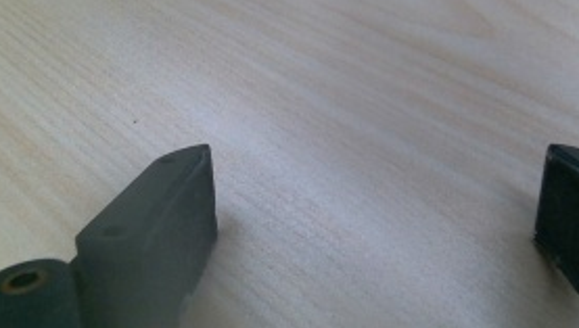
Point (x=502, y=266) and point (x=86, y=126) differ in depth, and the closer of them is point (x=502, y=266).
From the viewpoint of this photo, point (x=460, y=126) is 11 cm away.
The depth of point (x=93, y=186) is 12 cm.
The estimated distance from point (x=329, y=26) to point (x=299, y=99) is 3 cm.
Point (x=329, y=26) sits 13 cm from the camera.
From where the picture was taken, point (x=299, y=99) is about 12 cm away.
